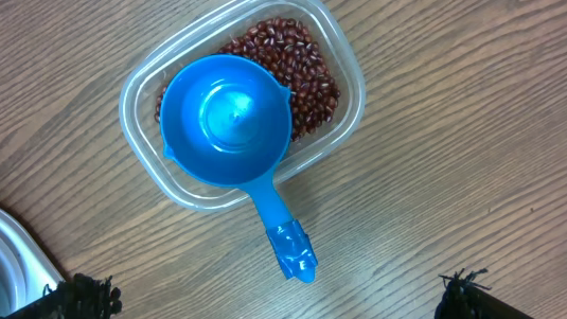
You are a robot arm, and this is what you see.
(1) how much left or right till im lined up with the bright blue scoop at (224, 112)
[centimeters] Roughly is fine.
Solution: Left 4 cm
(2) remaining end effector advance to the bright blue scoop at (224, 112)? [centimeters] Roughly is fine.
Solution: Approximately 19 cm
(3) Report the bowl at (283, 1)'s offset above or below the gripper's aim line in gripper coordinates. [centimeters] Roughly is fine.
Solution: Up 8 cm
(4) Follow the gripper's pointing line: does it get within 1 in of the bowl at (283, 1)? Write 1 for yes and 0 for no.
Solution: 0
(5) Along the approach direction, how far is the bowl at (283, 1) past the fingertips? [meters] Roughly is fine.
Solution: Approximately 0.17 m
